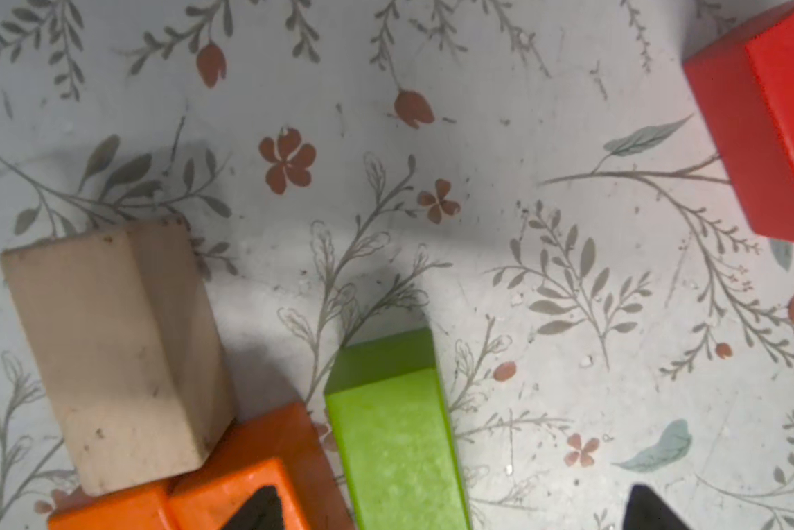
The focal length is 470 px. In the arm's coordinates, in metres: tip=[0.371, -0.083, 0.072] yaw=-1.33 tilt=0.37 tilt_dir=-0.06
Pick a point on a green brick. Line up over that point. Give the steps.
Green brick: pixel (398, 462)
Where the gripper would land: (439, 439)
Error right in the picture ~ -0.011 m
Error up in the picture ~ -0.006 m
Picture right, in the arm's axes = (cos(yaw), sin(yaw)) = (cos(-1.33), sin(-1.33)) = (0.238, -0.971)
Picture up, in the arm's axes = (-sin(yaw), cos(yaw)) = (0.971, 0.238)
Move = error right * picture right + error up * picture up = -0.011 * (0.238, -0.971) + (-0.006) * (0.971, 0.238) = (-0.008, 0.009) m
Target = tip + move = (0.371, -0.083) + (-0.008, 0.009) = (0.363, -0.074) m
Length of the move = sqrt((-0.008)**2 + 0.009**2) = 0.012 m
Lined up to begin with (within 0.02 m)? 0.012 < 0.02, so yes
